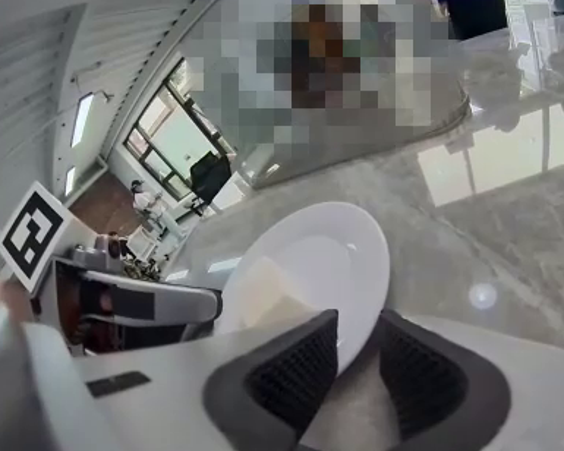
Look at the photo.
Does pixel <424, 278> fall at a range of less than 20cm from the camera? Yes
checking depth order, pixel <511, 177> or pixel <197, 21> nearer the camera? Pixel <511, 177>
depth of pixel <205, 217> 48.0cm
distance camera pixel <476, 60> 21.1cm
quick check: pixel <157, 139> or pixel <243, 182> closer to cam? Pixel <243, 182>
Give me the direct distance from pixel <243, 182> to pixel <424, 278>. 41.9cm
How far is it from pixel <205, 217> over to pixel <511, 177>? 49.6cm
